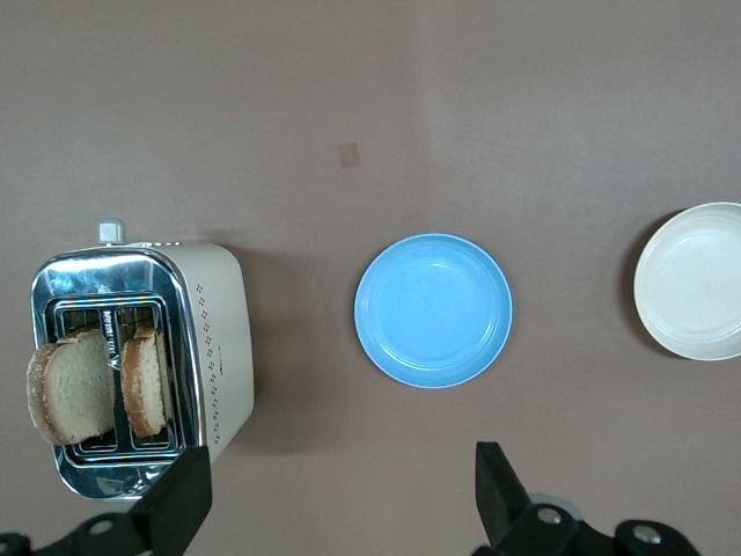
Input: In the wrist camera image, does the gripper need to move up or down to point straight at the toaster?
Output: Up.
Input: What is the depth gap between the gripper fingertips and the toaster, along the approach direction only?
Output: Approximately 0.255 m.
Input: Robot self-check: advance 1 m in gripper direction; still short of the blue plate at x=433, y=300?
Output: No.
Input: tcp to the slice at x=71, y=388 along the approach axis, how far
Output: Approximately 0.236 m.
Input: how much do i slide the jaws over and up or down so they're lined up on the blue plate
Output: Right 0.086 m, then up 0.003 m.
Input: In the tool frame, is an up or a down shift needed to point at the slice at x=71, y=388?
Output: Down.
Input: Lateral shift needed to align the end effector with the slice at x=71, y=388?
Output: Left 0.266 m.
